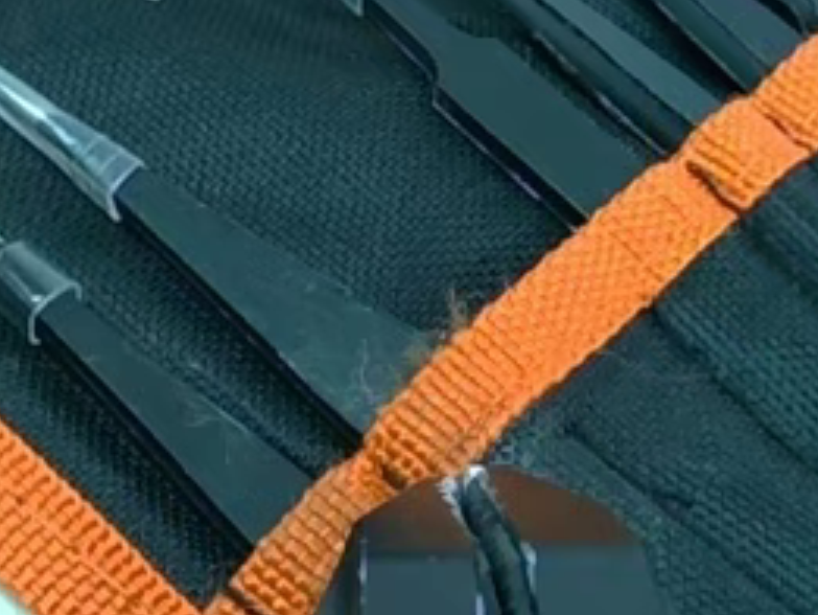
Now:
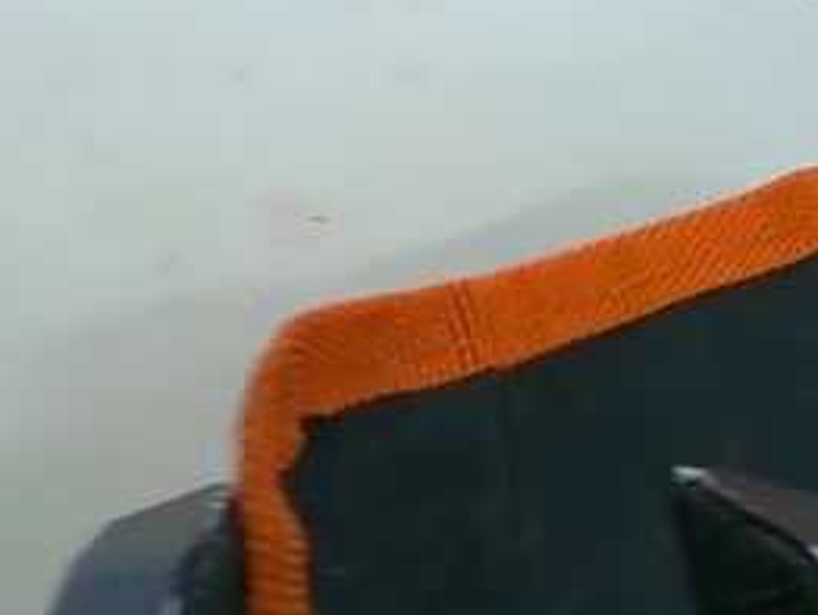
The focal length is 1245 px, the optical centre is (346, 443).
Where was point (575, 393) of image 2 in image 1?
out of view
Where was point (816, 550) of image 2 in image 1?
on the gripper
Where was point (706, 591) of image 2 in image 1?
on the gripper
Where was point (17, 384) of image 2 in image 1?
out of view
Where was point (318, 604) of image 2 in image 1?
out of view
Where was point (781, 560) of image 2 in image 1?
on the gripper
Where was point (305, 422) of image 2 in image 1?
out of view
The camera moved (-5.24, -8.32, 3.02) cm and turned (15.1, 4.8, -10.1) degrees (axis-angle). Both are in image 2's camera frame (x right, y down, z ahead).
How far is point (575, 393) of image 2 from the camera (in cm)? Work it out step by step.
In image 1: out of view, so can't triangulate
Estimated depth ≈ 12.4 cm
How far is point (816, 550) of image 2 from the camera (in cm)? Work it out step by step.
In image 1: it moves with the camera, so can't triangulate
Estimated depth ≈ 7.0 cm
